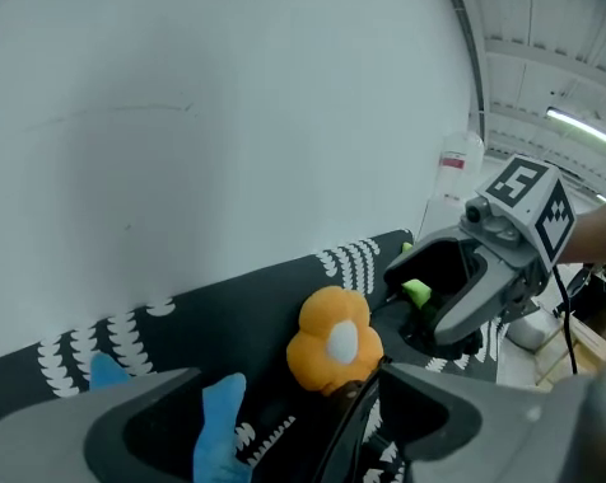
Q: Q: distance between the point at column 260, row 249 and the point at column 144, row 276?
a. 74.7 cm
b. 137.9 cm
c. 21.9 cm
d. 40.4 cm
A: c. 21.9 cm
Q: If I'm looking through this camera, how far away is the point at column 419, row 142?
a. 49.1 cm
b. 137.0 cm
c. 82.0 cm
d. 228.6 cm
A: c. 82.0 cm
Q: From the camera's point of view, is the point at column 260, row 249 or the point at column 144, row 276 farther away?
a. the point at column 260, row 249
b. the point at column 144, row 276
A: a. the point at column 260, row 249
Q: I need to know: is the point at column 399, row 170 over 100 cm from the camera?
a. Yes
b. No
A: b. No
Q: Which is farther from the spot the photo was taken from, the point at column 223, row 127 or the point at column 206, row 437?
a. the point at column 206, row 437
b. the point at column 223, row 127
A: b. the point at column 223, row 127
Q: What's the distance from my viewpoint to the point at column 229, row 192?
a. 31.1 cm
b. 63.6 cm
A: a. 31.1 cm
